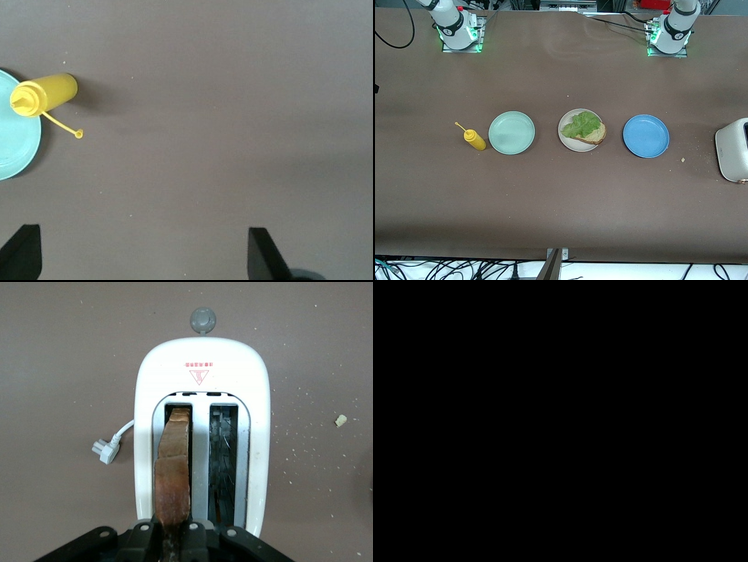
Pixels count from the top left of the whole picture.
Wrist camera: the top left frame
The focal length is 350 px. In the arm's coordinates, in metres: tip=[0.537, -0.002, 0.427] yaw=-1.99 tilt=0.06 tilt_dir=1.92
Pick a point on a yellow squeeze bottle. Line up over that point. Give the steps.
Yellow squeeze bottle: pixel (42, 95)
Spot straight below the gripper: (173, 101)
Error right in the image ≈ -0.168 m
Error up in the image ≈ 0.028 m
Image right, in the arm's axes = (cos(yaw), sin(yaw)) = (cos(-1.99), sin(-1.99)) = (-0.407, -0.913)
Image up, in the arm's axes = (-sin(yaw), cos(yaw)) = (0.913, -0.407)
Move = error right × image right + error up × image up = -0.168 × (-0.407, -0.913) + 0.028 × (0.913, -0.407) = (0.094, 0.142) m
Target = tip + move = (0.537, -0.002) + (0.094, 0.142) = (0.631, 0.140) m
Distance to move = √(0.094² + 0.142²) = 0.170 m
Lined up already (within 0.02 m)? 0.170 ≥ 0.02, so no
